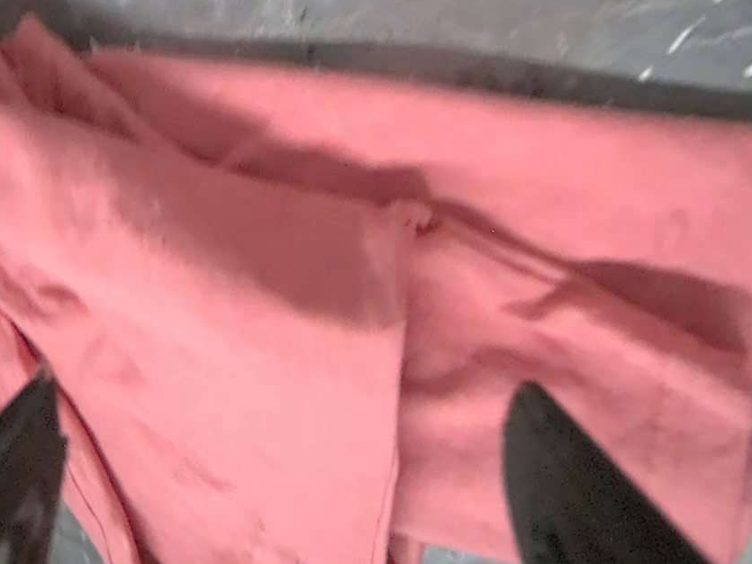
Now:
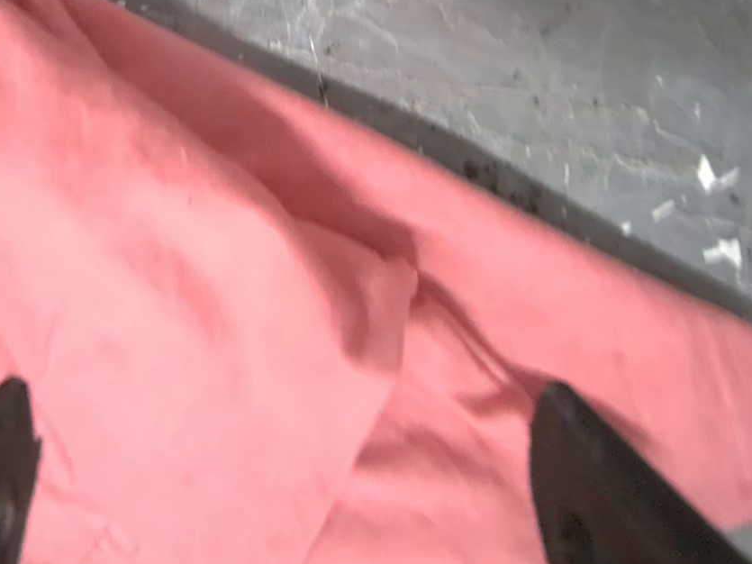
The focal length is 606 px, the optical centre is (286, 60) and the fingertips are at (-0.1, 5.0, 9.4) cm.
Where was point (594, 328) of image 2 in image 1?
[637, 192]
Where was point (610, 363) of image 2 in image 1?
[672, 224]
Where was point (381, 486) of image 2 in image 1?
[459, 413]
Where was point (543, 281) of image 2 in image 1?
[562, 162]
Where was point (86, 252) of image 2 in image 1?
[123, 297]
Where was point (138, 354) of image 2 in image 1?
[200, 354]
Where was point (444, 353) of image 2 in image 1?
[475, 272]
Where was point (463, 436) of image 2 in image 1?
[530, 343]
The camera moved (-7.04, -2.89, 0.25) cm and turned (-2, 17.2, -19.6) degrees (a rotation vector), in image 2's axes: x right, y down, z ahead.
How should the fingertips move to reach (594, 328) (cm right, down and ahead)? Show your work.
Match in image 1: (637, 192)
Lens distortion: small
Without the rotation = (637, 192) rotated by (2, -17.2, 19.6) degrees = (374, 227)
Shift in x = 374 - 594 = -220 px
Pixels from centre = 374 - 286 = 88 px
Depth = (focal length * move right - pixels from centre * move ahead) / shift = (606 * (-7.04) - 88 * 0.25) / (-220) = (-4266.24 - 22) / (-220) = -4288.24 / (-220) = 19.5 cm
Right of the camera ≈ 10.0 cm
Down from the camera ≈ 8.1 cm
From the fingertips = (right, down, depth) - fingertips = (10.0, 8.1, 19.5) - (-0.1, 5.0, 9.4) = (10.1, 3.1, 10.1) cm
Would the fingertips close on that exact spot? no
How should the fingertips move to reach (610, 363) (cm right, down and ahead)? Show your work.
Match in image 1: (672, 224)
Lens distortion: small
Without the rotation = (672, 224) rotated by (2, -17.2, 19.6) degrees = (391, 261)
Shift in x = 391 - 610 = -219 px
Pixels from centre = 391 - 286 = 105 px
Depth = (focal length * move right - pixels from centre * move ahead) / shift = (606 * (-7.04) - 105 * 0.25) / (-219) = (-4266.24 - 26.25) / (-219) = -4292.49 / (-219) = 19.6 cm
Right of the camera ≈ 10.6 cm
Down from the camera ≈ 9.2 cm
From the fingertips = (right, down, depth) - fingertips = (10.6, 9.2, 19.6) - (-0.1, 5.0, 9.4) = (10.7, 4.2, 10.2) cm
Would the fingertips close on that exact spot? no
